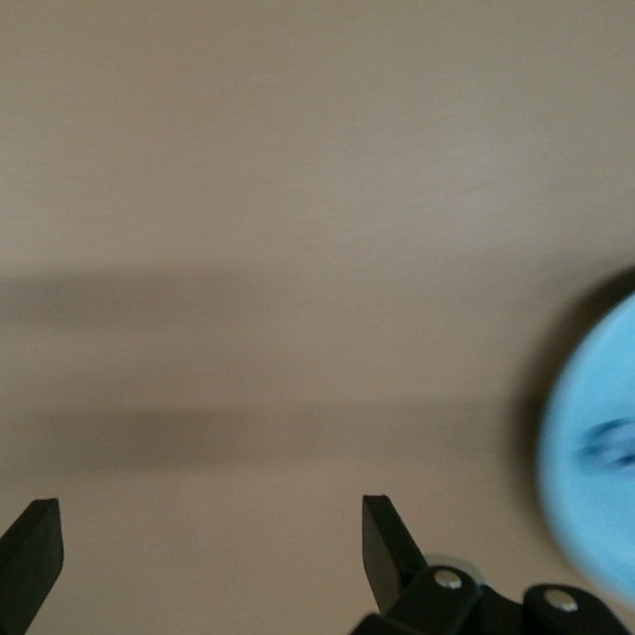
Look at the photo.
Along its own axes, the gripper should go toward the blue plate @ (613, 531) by 0.212 metres right and 0.068 metres down.
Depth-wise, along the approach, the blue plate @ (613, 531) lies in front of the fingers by 0.103 metres.
